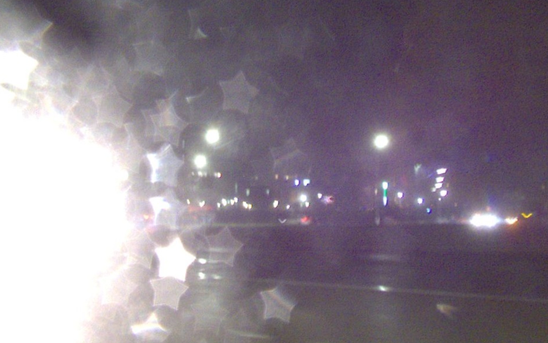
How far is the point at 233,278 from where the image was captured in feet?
40.0

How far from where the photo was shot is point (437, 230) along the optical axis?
3558 centimetres

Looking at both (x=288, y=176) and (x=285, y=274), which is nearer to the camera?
(x=285, y=274)

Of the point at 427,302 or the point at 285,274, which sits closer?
the point at 427,302

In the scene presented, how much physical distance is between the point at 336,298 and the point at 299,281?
1948 mm

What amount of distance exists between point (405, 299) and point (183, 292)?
3.70 meters

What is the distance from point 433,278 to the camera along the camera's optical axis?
12.0 meters

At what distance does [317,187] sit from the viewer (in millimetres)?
80086

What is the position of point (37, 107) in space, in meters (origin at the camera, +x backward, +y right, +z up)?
(-24.42, -10.30, 2.74)

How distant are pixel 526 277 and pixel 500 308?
3995mm

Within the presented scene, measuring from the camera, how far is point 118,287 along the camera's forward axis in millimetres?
10693

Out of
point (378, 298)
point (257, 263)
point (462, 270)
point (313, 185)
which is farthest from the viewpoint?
point (313, 185)

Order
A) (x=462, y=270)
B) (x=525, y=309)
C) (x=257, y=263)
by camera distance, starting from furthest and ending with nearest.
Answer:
(x=257, y=263) > (x=462, y=270) > (x=525, y=309)

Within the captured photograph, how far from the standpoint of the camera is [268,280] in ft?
38.2

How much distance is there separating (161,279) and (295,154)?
68443 mm

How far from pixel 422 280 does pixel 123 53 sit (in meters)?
10.4

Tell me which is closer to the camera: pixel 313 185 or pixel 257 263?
pixel 257 263

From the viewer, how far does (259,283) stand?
1126 cm

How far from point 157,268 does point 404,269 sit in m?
5.83

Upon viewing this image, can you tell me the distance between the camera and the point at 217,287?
10640mm

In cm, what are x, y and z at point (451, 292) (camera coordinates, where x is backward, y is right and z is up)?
(-993, 285, -193)

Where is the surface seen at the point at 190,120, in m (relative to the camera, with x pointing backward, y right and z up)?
(-27.00, -3.93, 2.33)

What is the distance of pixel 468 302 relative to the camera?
902 cm
